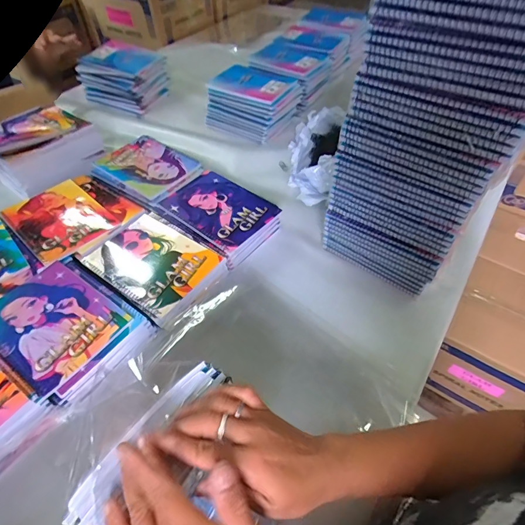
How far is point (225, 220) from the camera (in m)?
0.668
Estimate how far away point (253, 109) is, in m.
0.901
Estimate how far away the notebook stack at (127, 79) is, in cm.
105.2
